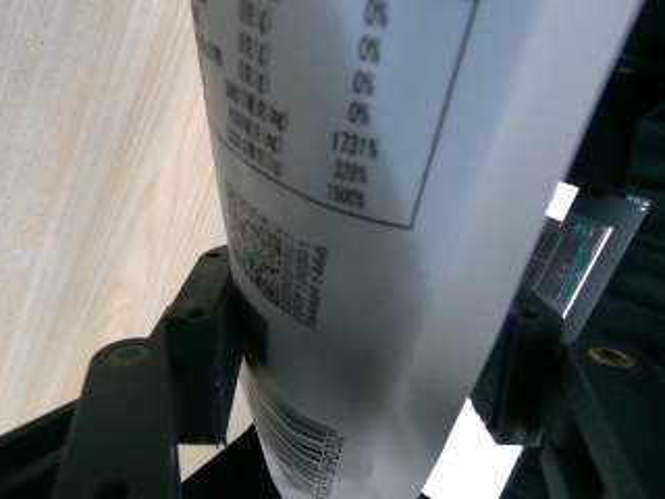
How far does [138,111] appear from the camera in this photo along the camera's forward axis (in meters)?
0.199

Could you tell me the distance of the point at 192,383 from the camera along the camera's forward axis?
0.075 m

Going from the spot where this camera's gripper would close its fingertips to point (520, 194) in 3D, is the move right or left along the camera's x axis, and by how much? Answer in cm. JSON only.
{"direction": "right", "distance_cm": 2.0}

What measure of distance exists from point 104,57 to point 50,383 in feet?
0.526

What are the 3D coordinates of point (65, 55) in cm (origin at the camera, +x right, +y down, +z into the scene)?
(-9.7, -7.1, 15.7)

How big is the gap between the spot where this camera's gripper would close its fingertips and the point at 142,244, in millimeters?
164

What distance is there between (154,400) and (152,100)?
18.2cm

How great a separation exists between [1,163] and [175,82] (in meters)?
0.090

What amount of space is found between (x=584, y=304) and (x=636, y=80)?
80.4 cm

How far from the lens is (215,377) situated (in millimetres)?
75

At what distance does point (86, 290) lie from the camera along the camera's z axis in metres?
0.215

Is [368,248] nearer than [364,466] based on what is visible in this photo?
Yes

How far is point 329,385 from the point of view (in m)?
0.075

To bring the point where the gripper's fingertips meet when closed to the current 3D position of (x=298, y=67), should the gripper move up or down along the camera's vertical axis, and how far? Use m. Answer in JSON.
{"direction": "up", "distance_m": 0.026}

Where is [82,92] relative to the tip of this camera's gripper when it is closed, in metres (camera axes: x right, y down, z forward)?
(-0.099, -0.068, 0.057)

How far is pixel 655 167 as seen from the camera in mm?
1729

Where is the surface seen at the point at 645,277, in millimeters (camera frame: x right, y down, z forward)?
(1162, 105, 1763)

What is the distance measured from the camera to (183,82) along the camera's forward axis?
0.219 m

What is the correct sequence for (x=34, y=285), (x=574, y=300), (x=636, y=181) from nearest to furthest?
(x=34, y=285) → (x=574, y=300) → (x=636, y=181)

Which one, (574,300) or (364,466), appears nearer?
(364,466)

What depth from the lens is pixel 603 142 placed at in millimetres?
1564

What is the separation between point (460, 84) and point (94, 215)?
19.7 cm

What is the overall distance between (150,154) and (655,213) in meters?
1.985

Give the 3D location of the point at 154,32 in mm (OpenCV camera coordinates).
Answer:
(-77, -94, 190)

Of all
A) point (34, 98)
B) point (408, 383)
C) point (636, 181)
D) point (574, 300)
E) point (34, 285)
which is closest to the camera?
point (408, 383)

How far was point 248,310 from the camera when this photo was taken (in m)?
0.080

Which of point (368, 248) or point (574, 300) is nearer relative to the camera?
point (368, 248)
